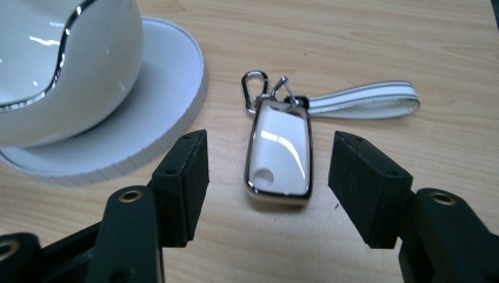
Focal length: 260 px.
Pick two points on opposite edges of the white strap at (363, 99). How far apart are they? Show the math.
Actual size ≈ 2.3 cm
Opposite edges: (362, 87), (365, 118)
Size in the image = √((365 - 362)² + (118 - 87)²) = 31 px
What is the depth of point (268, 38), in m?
0.239
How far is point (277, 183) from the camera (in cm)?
14.9
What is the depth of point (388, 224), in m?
0.073
